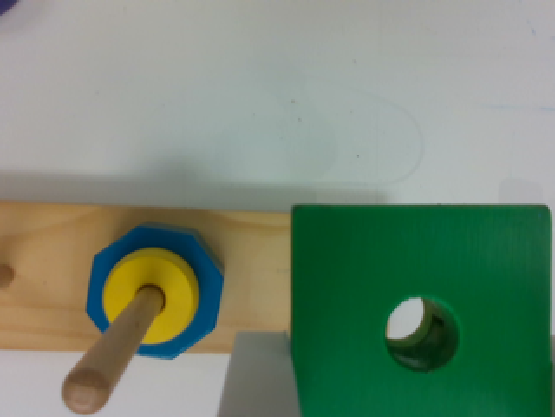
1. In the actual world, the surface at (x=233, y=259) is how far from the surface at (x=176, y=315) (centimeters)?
approx 5.9 centimeters
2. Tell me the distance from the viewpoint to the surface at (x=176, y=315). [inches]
The depth is 10.6 inches.
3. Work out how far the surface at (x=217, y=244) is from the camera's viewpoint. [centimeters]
I'd estimate 31.6 centimeters.
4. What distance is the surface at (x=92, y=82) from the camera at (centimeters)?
32.7 centimeters.
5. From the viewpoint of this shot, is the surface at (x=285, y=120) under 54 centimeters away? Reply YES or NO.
YES
